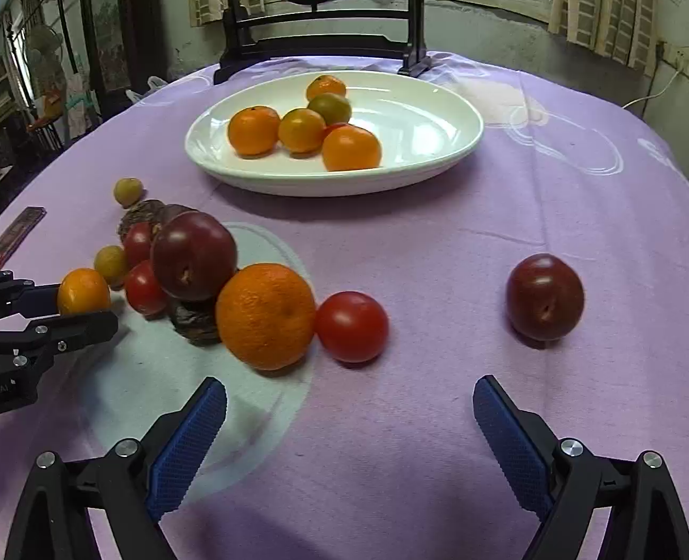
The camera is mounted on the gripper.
Prompt: Compare the surface at (x=346, y=297) with the surface at (x=122, y=319): which one is closer to the camera?
Response: The surface at (x=346, y=297) is closer.

Prompt: Between the surface at (x=554, y=378) and the surface at (x=496, y=496), which is at greater depth?
Response: The surface at (x=554, y=378) is deeper.

Prompt: Compare the surface at (x=594, y=240) with the surface at (x=394, y=499): which one is closer to the camera?
Response: I'd say the surface at (x=394, y=499).

Prompt: From this vantage point, how far off is the surface at (x=282, y=456)?
Response: 115 millimeters from the camera.

Prompt: Kindly provide the distance between the surface at (x=496, y=496) and the surface at (x=554, y=378).
Response: Around 63 millimeters.

Prompt: Not the pixel distance, the real one: how far is the surface at (x=594, y=240) from the surface at (x=394, y=499)?
Response: roughly 208 millimeters

